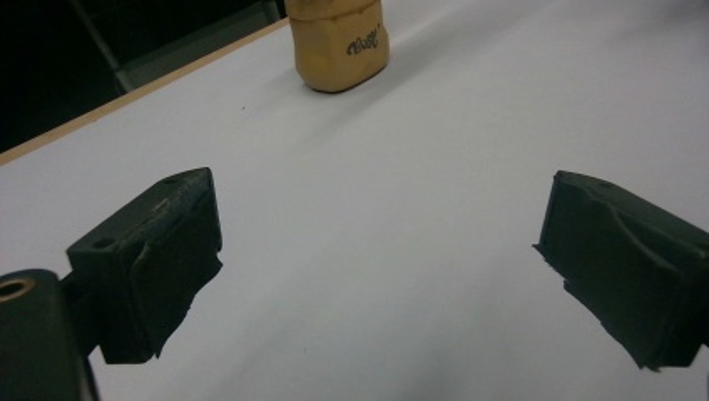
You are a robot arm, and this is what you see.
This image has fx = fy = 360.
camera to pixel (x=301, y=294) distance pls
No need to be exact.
It's roughly 17 centimeters from the lens.
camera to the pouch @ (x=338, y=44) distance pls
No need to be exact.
It's roughly 28 centimeters from the lens.
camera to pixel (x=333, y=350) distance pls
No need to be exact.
It's roughly 15 centimeters from the lens.
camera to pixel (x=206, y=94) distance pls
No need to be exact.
It's roughly 37 centimeters from the lens.
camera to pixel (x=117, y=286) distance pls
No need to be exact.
It's roughly 6 centimeters from the lens.
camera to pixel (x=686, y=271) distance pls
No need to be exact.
It's roughly 6 centimeters from the lens.
